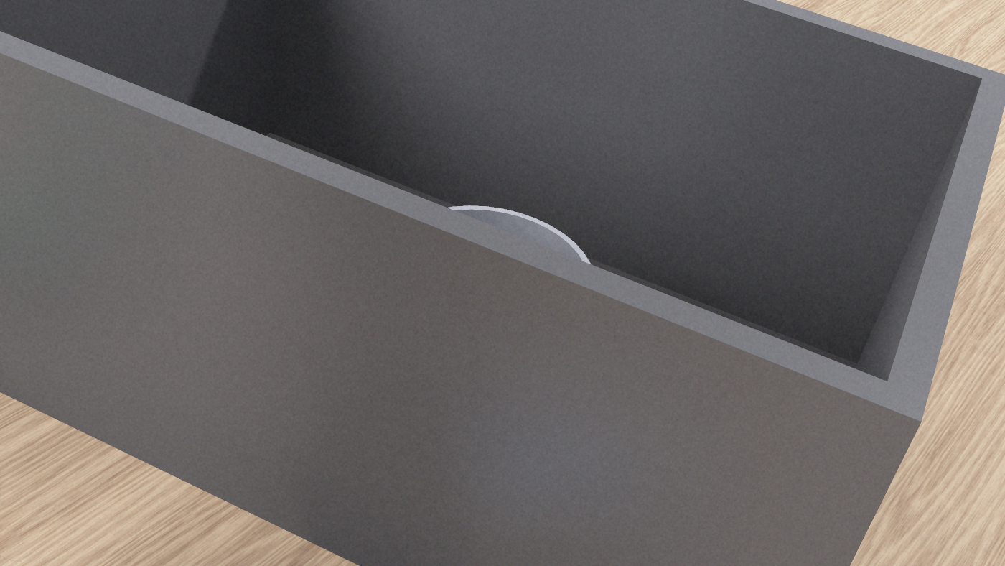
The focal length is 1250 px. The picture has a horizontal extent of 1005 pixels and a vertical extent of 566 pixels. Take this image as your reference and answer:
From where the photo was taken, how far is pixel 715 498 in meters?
0.400

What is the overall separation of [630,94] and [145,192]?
0.270 m

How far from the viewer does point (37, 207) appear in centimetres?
46.7

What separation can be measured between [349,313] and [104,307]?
11.4cm

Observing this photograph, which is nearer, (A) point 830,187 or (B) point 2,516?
(B) point 2,516

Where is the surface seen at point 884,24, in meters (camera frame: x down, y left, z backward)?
(-0.210, -0.309, -1.013)

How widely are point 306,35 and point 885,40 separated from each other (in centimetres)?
30.7

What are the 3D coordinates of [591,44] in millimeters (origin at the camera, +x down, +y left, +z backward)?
(-118, -44, -616)

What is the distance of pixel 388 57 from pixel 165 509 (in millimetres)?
280

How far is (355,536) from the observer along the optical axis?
48.8cm

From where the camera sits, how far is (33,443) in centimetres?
52.0

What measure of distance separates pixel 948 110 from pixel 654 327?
0.839ft

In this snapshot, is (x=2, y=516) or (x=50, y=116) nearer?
(x=50, y=116)

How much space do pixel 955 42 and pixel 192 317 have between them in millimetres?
753

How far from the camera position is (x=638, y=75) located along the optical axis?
61.4 centimetres

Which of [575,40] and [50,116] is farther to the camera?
[575,40]

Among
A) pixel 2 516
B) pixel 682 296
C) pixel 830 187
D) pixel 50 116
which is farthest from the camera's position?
pixel 682 296

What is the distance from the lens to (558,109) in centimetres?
64.3

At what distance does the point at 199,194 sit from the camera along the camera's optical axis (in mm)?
428

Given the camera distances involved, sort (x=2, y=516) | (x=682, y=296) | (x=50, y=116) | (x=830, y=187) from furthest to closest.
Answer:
(x=682, y=296) > (x=830, y=187) > (x=2, y=516) > (x=50, y=116)

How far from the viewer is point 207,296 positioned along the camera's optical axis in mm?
452

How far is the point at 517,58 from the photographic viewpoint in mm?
638

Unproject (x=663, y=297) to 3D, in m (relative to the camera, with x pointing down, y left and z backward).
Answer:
(0.004, -0.049, -0.382)
